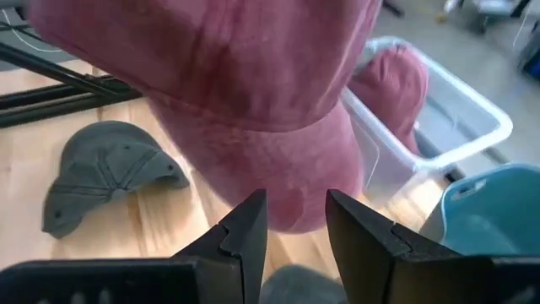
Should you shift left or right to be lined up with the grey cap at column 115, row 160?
Left.
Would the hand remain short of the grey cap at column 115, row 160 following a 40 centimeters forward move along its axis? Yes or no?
No.
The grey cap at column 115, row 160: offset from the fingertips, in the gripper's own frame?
22.2 centimeters to the left, 8.0 centimeters down and 23.5 centimeters forward.
